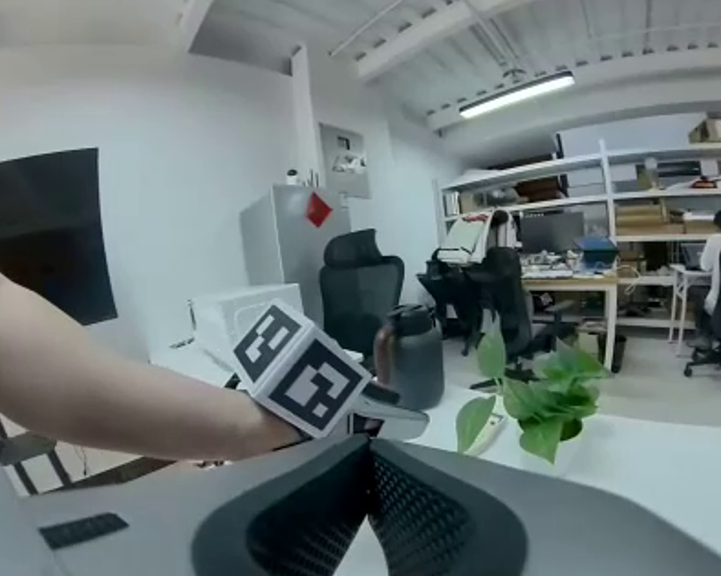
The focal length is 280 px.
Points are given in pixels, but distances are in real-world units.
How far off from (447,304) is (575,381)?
2.35 m

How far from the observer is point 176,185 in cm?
147.7

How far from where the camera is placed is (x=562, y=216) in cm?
213.9

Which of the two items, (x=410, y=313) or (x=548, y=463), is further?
(x=410, y=313)

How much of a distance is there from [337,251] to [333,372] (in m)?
1.26

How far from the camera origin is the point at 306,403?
0.18m

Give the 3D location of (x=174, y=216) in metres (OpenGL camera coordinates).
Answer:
(-1.113, 0.434, -1.475)

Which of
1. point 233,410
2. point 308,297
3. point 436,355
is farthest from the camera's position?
point 308,297

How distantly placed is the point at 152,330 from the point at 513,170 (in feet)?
11.58

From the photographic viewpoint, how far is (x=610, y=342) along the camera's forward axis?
152.8 cm

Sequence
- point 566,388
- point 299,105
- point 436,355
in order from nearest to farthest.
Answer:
point 566,388 → point 436,355 → point 299,105

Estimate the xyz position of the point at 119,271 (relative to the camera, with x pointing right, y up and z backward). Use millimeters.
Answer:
(-1325, 103, -1260)

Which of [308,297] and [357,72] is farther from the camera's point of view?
[357,72]

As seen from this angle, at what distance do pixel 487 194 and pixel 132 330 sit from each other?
159.09 inches

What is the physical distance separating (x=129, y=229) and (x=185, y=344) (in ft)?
2.40

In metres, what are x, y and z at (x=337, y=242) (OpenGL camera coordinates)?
(-0.119, 0.236, -1.411)

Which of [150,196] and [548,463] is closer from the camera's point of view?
[548,463]

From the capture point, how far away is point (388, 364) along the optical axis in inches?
20.09

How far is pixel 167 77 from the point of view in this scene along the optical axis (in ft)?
4.45

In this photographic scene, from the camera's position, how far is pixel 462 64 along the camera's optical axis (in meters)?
2.27

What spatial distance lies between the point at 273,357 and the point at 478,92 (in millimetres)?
3864

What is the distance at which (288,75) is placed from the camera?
6.528 ft

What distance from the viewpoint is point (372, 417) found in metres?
0.23
